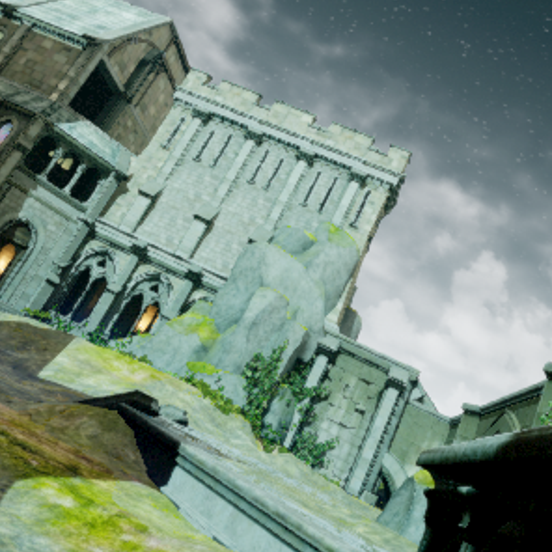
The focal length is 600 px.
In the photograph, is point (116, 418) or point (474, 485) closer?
point (474, 485)

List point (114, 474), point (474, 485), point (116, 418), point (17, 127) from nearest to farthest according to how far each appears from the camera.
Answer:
point (474, 485)
point (114, 474)
point (116, 418)
point (17, 127)

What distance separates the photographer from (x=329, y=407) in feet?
91.7

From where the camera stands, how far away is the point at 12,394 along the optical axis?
13.7 metres

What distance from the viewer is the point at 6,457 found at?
845 cm

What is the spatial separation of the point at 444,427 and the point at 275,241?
11.9m

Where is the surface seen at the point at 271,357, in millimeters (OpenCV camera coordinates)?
(-160, 3394, 26535)

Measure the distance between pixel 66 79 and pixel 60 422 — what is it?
2511 cm

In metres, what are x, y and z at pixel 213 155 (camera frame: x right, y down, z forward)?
(-3.45, -6.84, 32.95)

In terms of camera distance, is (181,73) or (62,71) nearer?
(62,71)

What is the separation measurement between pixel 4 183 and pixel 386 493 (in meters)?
23.9

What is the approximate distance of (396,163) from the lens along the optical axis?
3168 cm

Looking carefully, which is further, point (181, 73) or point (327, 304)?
point (181, 73)

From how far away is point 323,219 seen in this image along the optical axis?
103 feet

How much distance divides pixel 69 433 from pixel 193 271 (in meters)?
18.7

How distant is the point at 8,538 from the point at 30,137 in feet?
88.3

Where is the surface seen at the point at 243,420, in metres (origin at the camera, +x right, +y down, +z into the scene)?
(-1.21, 5.42, 23.75)

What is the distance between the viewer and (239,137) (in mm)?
33144

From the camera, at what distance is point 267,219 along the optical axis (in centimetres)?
3131

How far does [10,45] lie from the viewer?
32765 millimetres

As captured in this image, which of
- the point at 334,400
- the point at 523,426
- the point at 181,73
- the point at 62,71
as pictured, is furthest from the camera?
the point at 181,73

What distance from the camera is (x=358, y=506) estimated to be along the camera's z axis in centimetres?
2203

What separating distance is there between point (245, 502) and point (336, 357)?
20014mm
